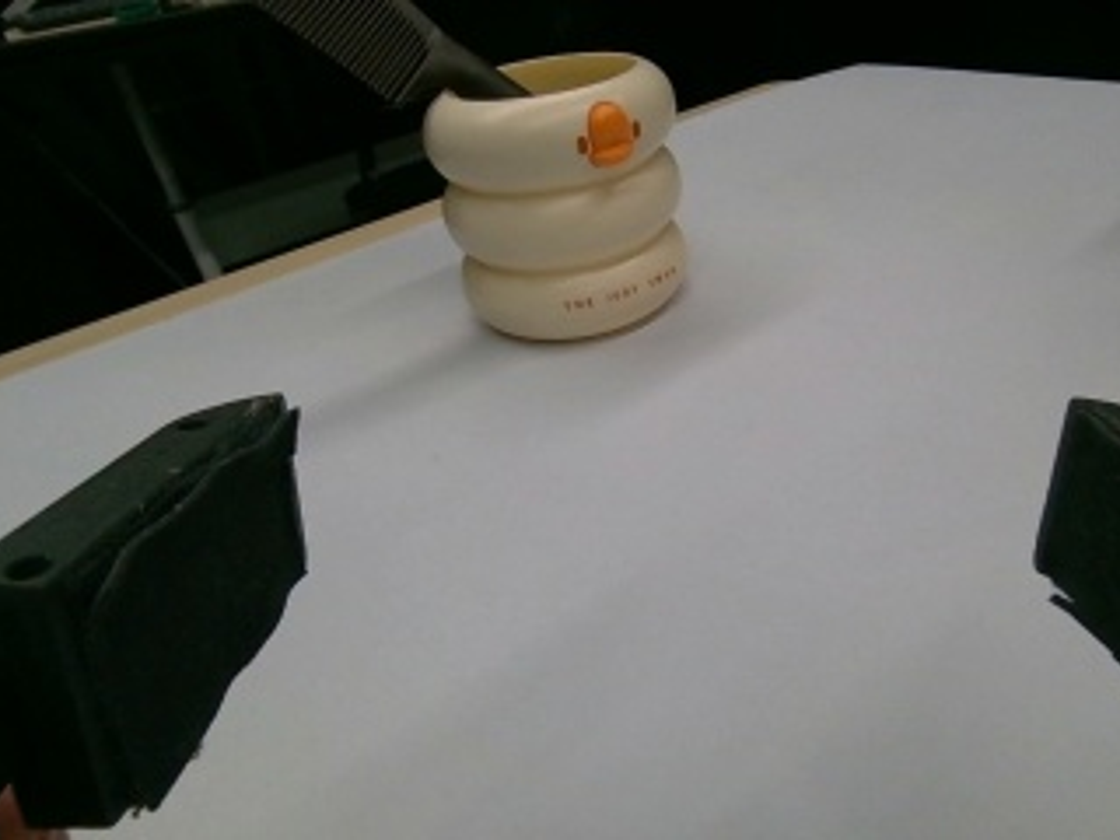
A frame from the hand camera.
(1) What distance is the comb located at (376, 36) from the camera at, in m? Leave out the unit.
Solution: 0.276
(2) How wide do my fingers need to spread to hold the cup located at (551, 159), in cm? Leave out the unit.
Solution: 9.6
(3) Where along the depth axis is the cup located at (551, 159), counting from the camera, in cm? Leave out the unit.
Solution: 27.2
